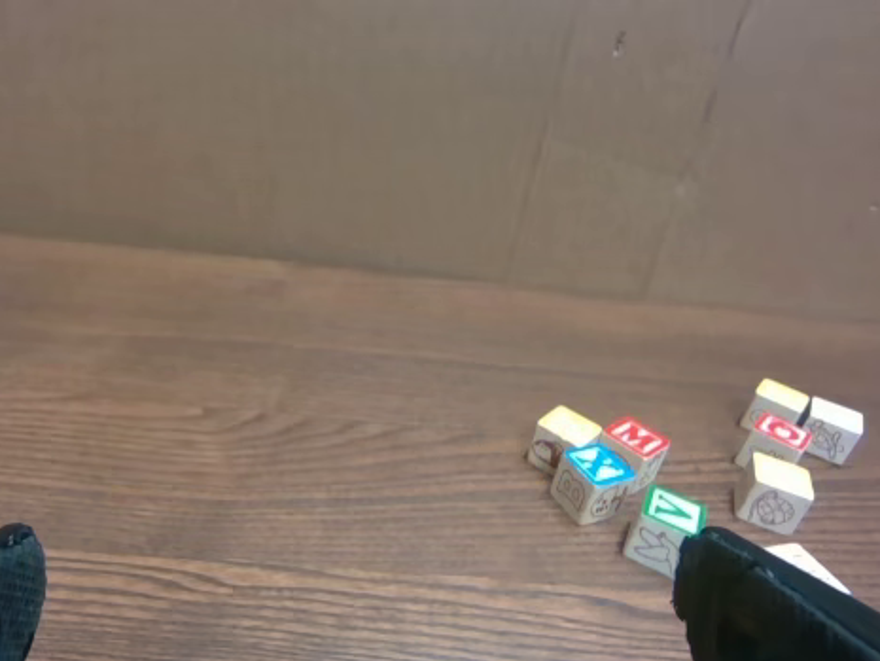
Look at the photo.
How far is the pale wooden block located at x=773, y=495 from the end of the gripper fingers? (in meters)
0.35 m.
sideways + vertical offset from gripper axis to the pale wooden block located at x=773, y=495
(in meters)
Right 0.24 m and down 0.16 m.
